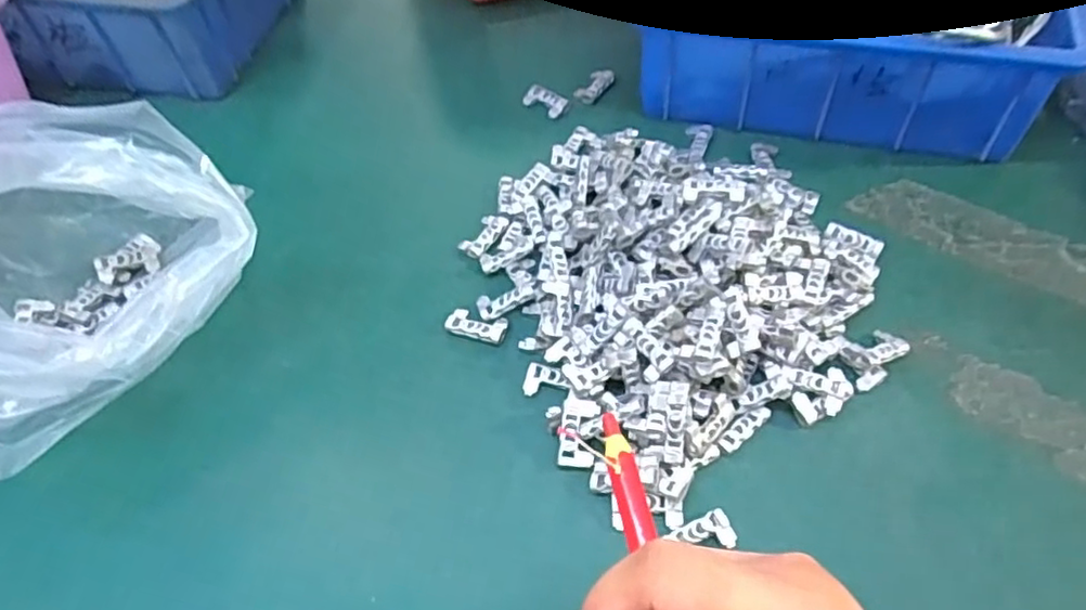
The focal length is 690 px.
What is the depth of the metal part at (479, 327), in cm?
35.2
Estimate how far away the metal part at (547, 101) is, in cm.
45.3
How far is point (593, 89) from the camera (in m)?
0.454
